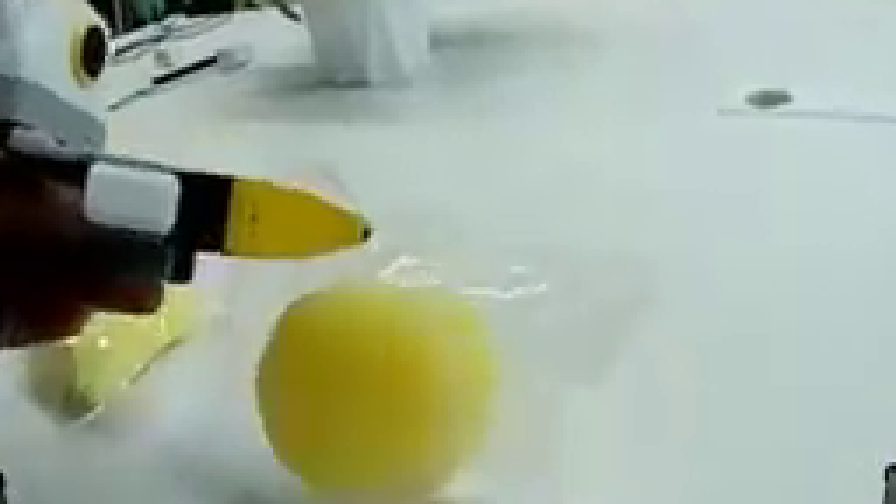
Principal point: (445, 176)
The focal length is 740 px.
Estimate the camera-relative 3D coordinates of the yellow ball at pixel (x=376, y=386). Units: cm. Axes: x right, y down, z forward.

-2.3, 7.8, 24.0

